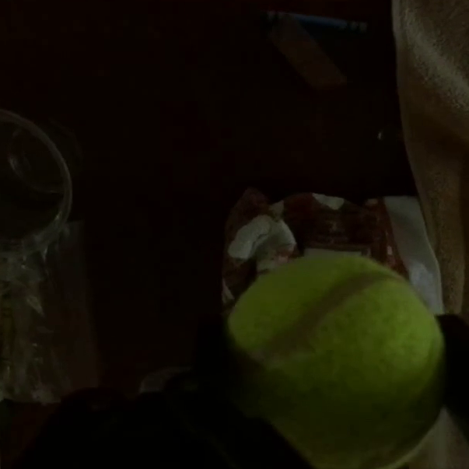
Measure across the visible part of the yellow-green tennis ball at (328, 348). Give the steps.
Real span ≈ 5.7 cm
Opposite edges: (251, 287), (429, 429)
Span in pixels = sqrt((429 - 251)^2 + (429 - 287)^2) = 228 px
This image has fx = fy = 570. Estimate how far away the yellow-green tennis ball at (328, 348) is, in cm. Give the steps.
Depth = focal length * real span / span in pixels = 570 * 5.7 / 228 = 14.2 cm
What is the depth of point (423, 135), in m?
0.435
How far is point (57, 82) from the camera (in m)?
0.439
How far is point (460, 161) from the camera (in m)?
0.439
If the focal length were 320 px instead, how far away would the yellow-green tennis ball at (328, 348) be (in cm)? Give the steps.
Depth = focal length * real span / span in pixels = 320 * 5.7 / 228 = 8.0 cm
